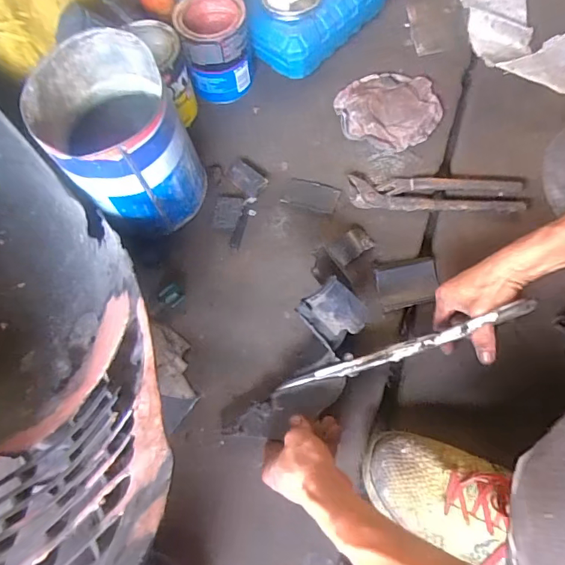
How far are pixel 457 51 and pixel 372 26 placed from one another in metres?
0.143

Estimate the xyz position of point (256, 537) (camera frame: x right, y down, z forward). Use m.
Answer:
(-0.029, 0.278, 0.490)

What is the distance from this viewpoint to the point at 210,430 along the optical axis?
52.9cm

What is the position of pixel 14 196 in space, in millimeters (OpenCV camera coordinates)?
(-380, -121, 636)

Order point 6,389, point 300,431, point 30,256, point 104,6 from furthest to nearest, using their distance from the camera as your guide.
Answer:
point 104,6 → point 30,256 → point 6,389 → point 300,431

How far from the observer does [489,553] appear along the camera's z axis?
42.5 centimetres

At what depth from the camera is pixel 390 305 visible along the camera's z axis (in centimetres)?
57.4

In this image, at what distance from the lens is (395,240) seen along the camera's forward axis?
611 mm

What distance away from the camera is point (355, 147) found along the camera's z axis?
663mm

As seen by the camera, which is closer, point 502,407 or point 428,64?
point 502,407

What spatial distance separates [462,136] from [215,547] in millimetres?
638

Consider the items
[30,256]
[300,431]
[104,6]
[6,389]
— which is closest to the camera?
[300,431]

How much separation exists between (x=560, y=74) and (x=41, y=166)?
697mm

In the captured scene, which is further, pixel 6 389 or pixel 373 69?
pixel 373 69

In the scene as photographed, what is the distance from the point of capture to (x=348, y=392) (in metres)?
0.547

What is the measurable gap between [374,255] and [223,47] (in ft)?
1.177

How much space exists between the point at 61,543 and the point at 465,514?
35.8cm

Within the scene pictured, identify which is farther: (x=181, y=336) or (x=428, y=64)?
(x=428, y=64)

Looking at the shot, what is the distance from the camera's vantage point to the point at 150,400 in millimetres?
317

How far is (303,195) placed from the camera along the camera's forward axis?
25.32 inches

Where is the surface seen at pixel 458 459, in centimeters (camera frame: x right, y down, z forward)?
(18.1, 18.2, 46.0)

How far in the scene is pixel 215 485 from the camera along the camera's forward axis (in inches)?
20.10

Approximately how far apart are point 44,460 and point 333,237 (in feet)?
1.383
